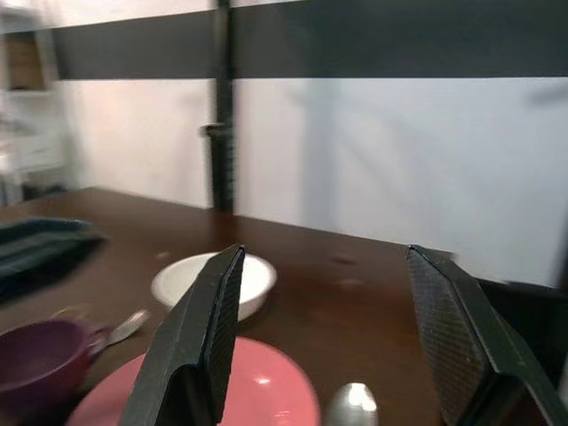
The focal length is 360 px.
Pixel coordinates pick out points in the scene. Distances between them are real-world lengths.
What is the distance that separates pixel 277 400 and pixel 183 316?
300 mm

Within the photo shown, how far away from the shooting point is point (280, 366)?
361 mm

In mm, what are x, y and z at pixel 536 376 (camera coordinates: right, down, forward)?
(46, 31, 65)

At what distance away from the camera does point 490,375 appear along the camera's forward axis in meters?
0.066

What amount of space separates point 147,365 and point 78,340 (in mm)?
352

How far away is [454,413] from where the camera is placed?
0.074 m

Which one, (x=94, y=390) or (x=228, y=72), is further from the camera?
(x=228, y=72)

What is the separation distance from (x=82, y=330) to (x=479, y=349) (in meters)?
0.380

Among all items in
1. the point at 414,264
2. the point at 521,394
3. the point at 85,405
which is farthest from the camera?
the point at 85,405

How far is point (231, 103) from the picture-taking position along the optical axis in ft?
3.479

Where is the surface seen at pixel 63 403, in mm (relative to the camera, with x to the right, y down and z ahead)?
(-201, 179, 325)

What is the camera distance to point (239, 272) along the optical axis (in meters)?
0.098

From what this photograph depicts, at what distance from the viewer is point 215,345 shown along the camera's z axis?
0.073 m

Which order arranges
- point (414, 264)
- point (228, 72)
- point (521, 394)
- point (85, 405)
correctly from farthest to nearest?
point (228, 72)
point (85, 405)
point (414, 264)
point (521, 394)

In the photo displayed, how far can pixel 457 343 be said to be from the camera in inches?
2.98

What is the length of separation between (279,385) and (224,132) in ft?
2.496

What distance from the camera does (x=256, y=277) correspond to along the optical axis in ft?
1.683

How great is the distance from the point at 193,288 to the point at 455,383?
0.060 m

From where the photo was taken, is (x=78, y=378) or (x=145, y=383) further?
(x=78, y=378)

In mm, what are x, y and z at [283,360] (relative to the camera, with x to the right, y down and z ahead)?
(-1, 157, 364)

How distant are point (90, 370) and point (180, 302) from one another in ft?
1.245

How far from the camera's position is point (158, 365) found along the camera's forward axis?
6.8 centimetres
